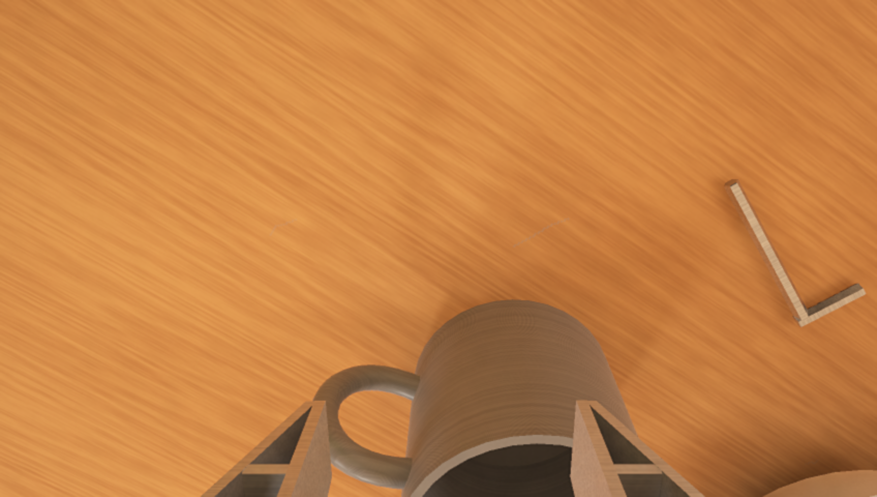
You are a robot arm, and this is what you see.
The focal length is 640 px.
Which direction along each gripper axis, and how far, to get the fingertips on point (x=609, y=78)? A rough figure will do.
0.06 m to the right; 0.04 m up; 0.16 m forward
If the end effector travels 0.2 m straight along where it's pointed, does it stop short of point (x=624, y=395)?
No
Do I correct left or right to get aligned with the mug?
Right
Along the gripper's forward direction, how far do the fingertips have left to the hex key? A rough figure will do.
~0.15 m
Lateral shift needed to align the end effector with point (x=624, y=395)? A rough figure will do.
0.08 m to the right
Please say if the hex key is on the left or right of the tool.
Right
